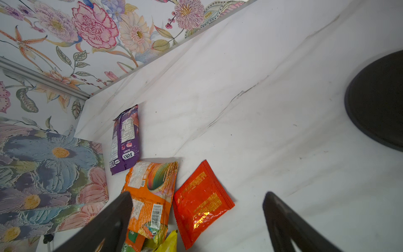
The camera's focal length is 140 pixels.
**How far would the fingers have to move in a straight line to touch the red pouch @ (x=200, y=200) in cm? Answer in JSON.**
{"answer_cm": 15.9}

